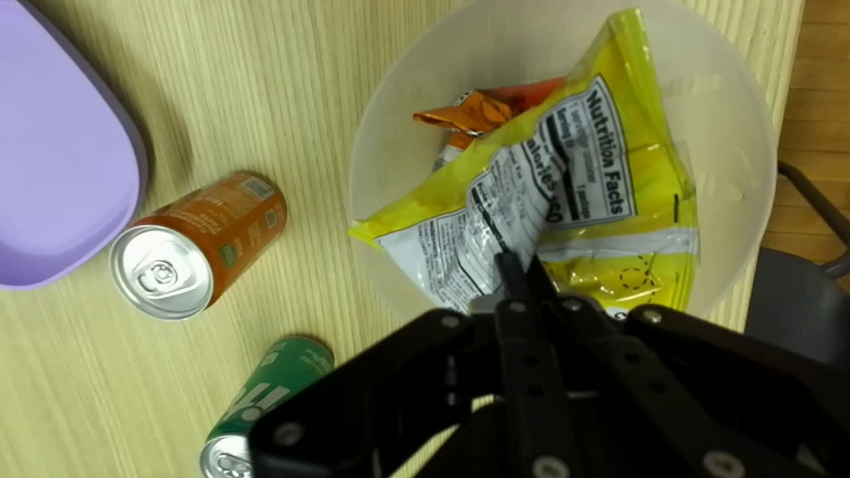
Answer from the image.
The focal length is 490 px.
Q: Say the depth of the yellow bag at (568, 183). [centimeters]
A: Close to 15.5cm.
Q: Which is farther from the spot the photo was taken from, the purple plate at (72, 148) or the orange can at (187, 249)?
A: The purple plate is deeper.
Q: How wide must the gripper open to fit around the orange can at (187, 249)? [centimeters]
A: 5.4cm wide.
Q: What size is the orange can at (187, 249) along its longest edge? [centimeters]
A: around 11.1cm
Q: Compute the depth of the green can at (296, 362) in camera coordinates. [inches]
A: Looks like 13.5in.
